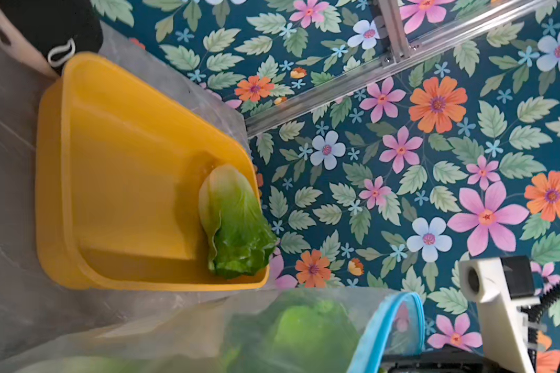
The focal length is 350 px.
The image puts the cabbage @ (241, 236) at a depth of 525 millimetres.
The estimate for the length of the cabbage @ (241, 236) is 172 millimetres.
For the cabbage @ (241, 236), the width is 93 millimetres.
